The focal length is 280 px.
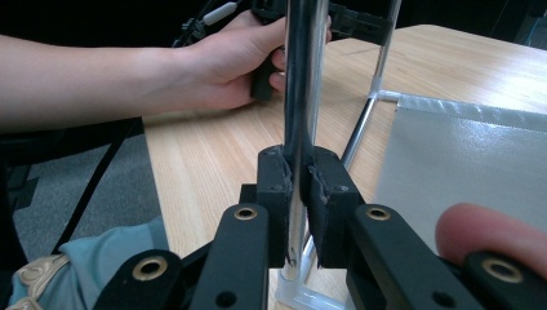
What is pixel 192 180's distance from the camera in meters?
0.235

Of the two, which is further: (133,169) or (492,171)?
(133,169)

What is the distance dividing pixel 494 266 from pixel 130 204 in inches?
45.42

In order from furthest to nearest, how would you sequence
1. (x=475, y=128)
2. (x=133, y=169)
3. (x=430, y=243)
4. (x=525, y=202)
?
(x=133, y=169) > (x=475, y=128) > (x=525, y=202) > (x=430, y=243)

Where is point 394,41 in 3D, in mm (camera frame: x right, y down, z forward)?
(222, -206, 511)

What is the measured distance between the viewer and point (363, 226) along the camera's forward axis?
2.59 inches

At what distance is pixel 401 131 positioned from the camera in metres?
0.280

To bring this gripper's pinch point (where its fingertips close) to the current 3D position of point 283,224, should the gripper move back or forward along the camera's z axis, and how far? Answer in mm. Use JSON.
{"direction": "back", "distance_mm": 35}

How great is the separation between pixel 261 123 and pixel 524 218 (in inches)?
8.99

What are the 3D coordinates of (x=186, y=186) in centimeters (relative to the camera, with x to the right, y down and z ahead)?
(-7.1, 2.6, 22.9)

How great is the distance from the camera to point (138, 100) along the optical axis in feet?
0.907

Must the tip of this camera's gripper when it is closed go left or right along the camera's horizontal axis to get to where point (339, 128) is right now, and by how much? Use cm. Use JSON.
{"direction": "right", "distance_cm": 6.0}

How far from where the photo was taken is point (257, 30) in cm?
25.5

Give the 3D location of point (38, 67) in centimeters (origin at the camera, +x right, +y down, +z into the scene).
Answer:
(-21.2, -7.8, 25.1)

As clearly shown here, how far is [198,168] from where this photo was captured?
0.246m

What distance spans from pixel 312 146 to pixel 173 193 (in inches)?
6.58

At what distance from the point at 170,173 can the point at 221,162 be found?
0.145 feet

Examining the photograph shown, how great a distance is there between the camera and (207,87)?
0.281 meters

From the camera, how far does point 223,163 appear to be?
0.251 m

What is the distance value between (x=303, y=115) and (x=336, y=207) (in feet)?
0.089

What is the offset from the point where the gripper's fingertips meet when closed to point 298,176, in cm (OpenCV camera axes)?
(-0.1, 0.0, -2.3)

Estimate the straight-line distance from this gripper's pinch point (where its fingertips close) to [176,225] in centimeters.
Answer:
12.2

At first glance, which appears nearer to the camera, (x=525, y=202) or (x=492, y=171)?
(x=525, y=202)

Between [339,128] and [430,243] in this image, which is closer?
[430,243]

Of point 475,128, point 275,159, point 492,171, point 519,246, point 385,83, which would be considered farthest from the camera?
point 385,83

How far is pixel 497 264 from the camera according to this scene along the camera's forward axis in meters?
0.056

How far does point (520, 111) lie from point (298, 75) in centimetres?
34.4
